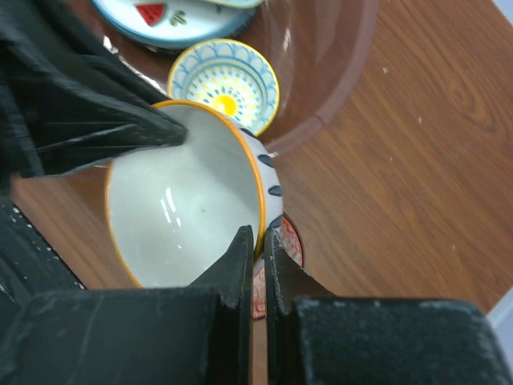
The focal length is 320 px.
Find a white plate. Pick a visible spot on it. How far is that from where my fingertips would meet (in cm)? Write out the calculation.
Where the fingertips would meet: at (259, 235), depth ≈ 14.9 cm
White plate: at (177, 24), depth ≈ 35.7 cm
Forward = object depth - fingertip depth = 35.7 - 14.9 = 20.8 cm
Right of the fingertips ≈ -9.6 cm
Down from the fingertips ≈ -21.5 cm
Straight-line distance = sqrt(forward^2 + right^2 + down^2) = sqrt(20.8^2 + (-9.6)^2 + (-21.5)^2) = 31.4 cm
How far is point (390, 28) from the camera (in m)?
0.45
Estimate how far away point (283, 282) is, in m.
0.08
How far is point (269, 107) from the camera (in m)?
0.35
